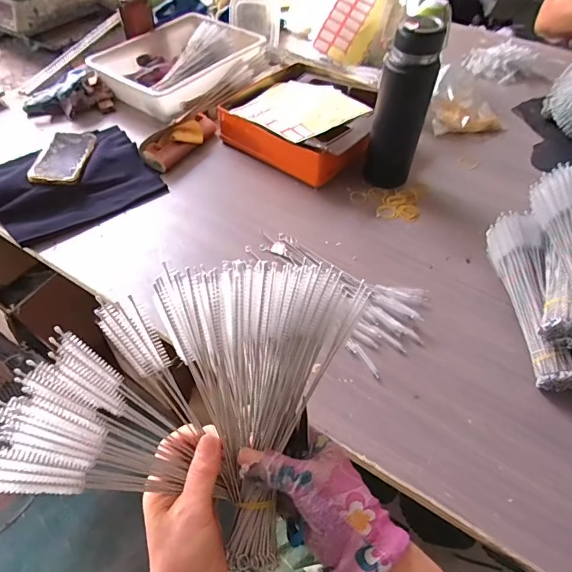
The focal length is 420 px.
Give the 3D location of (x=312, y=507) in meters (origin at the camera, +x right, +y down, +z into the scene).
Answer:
(0.019, 0.156, 0.280)

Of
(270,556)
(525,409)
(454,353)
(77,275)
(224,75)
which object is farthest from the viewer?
(224,75)

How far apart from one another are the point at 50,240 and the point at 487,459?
0.681 metres

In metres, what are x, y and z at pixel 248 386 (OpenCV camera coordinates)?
(-0.031, 0.084, 0.338)

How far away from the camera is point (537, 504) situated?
1.422ft

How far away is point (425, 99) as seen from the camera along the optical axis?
703 millimetres

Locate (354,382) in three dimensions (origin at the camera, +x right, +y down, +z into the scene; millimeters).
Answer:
(86, 123, 521)

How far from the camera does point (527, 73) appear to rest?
104.1 centimetres

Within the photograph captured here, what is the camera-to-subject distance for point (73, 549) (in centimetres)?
94.6

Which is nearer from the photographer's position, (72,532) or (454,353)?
(454,353)

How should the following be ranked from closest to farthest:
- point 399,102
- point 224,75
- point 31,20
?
1. point 399,102
2. point 224,75
3. point 31,20

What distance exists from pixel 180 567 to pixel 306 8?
4.102 feet

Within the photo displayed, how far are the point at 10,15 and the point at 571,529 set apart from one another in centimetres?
138.3

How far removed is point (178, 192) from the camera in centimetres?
75.7

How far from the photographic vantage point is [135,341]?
294 millimetres

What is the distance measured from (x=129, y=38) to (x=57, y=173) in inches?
17.77

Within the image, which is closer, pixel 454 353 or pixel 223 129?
pixel 454 353

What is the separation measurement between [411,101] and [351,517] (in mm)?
627

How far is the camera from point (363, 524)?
27.8 cm

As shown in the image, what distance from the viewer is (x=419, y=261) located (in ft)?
2.204

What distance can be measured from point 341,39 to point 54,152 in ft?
2.204

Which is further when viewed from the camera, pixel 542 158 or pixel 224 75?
pixel 224 75

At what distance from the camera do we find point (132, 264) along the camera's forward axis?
64.9 centimetres
